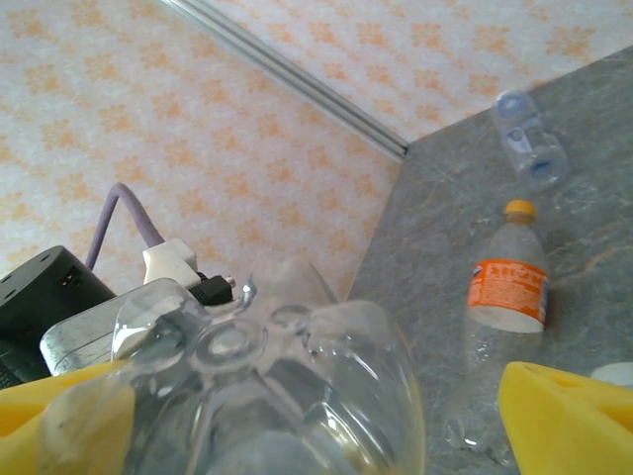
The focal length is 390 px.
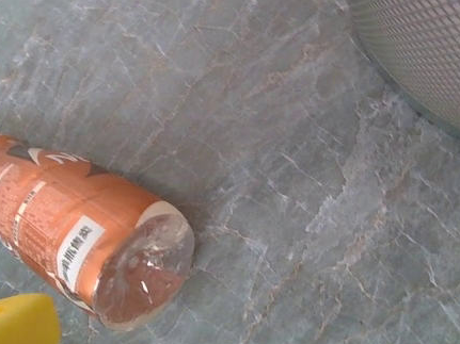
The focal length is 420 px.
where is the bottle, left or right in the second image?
left
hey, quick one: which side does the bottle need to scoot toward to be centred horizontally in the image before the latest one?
left
